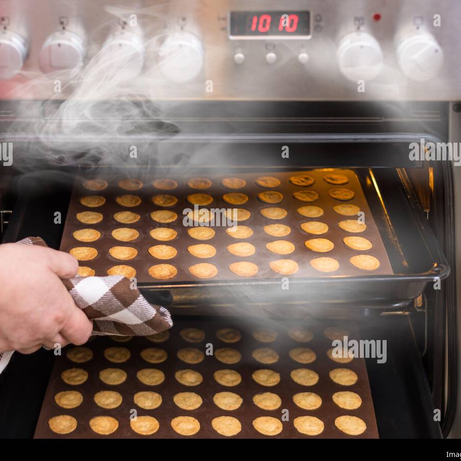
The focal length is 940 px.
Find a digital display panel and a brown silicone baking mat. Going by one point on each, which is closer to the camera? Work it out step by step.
Digital display panel: at (270, 24), depth ≈ 99.1 cm
Brown silicone baking mat: at (210, 387), depth ≈ 114.5 cm
Compare the depths: 99.1 < 114.5
Closer to the camera: digital display panel
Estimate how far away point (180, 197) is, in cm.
121.5
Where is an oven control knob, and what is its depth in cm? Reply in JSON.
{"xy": [359, 56], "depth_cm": 97.6}
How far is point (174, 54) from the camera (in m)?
0.978
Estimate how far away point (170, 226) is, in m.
1.164
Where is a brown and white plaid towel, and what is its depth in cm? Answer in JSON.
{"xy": [87, 296], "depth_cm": 97.2}
